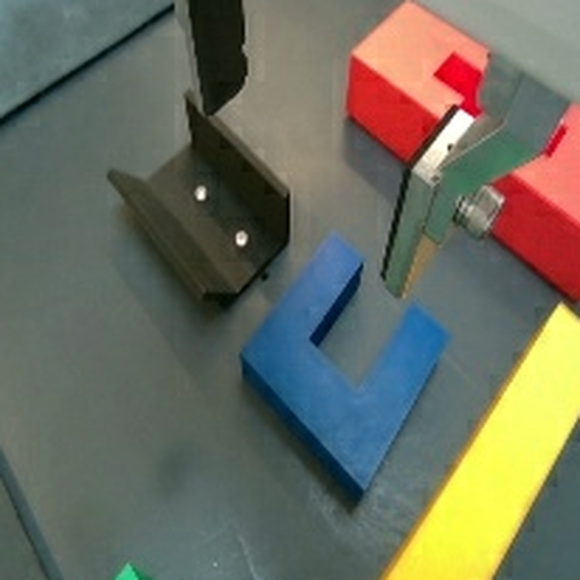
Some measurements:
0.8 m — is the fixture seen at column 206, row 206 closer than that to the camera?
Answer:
Yep
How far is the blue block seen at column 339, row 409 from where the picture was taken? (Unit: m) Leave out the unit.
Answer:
0.273
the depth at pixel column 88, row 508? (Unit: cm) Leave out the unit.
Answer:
27.6
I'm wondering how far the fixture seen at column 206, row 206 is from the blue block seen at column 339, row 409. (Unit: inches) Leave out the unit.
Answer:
6.7
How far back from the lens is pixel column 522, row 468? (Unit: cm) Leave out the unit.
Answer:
25.5
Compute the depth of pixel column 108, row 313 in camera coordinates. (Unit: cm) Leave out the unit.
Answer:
33.0
